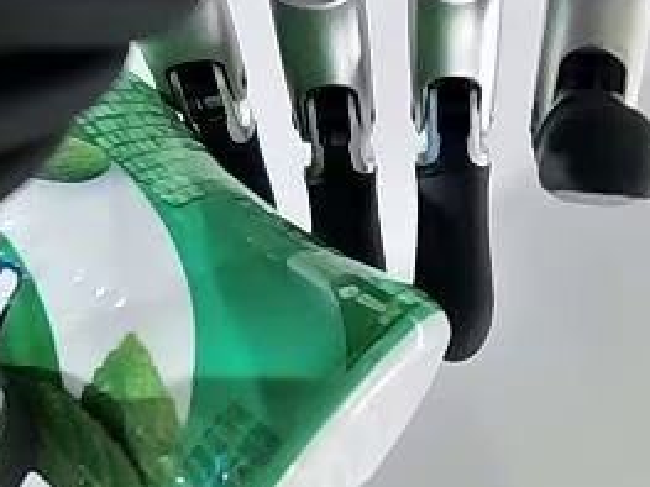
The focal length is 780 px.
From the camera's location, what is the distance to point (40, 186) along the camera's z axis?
10.8 centimetres

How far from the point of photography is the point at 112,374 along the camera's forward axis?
97 mm

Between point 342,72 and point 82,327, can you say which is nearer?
point 82,327

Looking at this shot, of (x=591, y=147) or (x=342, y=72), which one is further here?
(x=342, y=72)

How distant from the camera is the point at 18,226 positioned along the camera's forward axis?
0.107 meters

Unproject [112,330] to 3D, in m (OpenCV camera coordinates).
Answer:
(-0.025, 0.010, 0.098)

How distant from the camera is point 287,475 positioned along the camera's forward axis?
0.086 meters

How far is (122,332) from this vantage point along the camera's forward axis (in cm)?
9.8

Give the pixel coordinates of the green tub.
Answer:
[206,421]

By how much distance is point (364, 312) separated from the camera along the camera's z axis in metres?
0.094

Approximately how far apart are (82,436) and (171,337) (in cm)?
1.5

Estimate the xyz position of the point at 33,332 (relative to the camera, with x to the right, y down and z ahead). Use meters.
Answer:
(-0.035, 0.010, 0.101)

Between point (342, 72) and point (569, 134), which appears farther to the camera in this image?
point (342, 72)

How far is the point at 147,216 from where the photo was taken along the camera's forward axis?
10.3cm

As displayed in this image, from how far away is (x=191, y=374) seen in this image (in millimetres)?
93

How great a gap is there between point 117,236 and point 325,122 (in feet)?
0.232

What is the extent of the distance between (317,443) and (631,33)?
0.075 m
